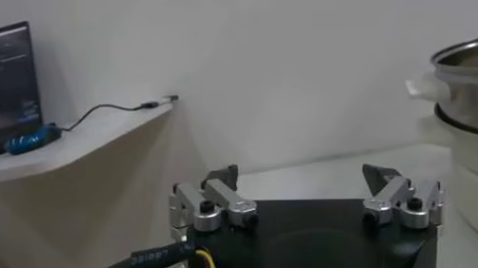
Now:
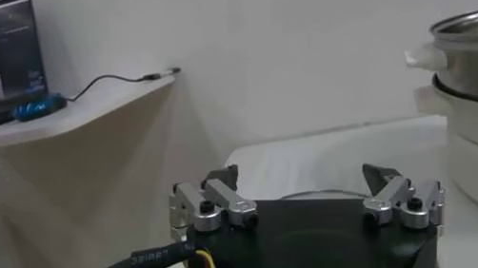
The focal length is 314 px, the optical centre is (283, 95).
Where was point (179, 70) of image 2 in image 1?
[177, 98]
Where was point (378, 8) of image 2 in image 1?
[376, 35]
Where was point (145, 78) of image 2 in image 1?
[142, 106]
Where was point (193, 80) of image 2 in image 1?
[191, 107]
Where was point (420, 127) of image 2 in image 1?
[422, 154]
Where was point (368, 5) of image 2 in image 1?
[365, 32]
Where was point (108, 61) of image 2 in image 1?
[104, 89]
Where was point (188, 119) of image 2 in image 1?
[185, 147]
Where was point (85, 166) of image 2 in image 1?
[78, 197]
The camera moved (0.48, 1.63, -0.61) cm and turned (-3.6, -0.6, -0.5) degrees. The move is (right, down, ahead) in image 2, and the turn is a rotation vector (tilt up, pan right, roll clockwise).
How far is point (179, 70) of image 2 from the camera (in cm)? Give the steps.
In image 1: (177, 98)
Lens distortion: small
With the camera's turn undone = (177, 98) rotated by (3.6, 0.6, 0.5) degrees = (181, 77)
Shift in y = 77 - 70 = 7 px, too small to triangulate
Depth by eye ≈ 73.7 cm
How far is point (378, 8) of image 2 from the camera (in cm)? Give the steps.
In image 1: (376, 35)
Lens distortion: small
With the camera's turn undone = (376, 35) rotated by (3.6, 0.6, 0.5) degrees = (382, 15)
Shift in y = 15 - 8 = 7 px, too small to triangulate
Depth by eye ≈ 65.6 cm
